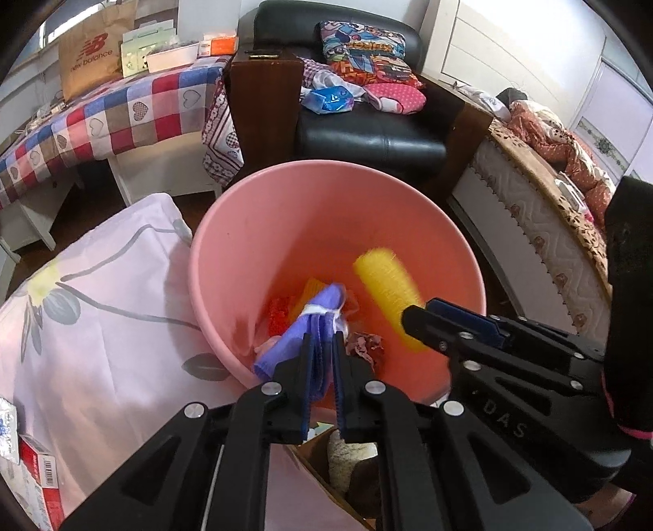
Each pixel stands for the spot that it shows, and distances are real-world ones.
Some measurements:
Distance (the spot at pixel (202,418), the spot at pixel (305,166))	9 inches.
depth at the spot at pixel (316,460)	19 inches.
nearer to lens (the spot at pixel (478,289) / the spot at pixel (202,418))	The spot at pixel (202,418).
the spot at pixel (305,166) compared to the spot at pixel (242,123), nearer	The spot at pixel (305,166).
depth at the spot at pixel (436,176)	34 inches.
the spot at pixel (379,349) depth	12 inches.
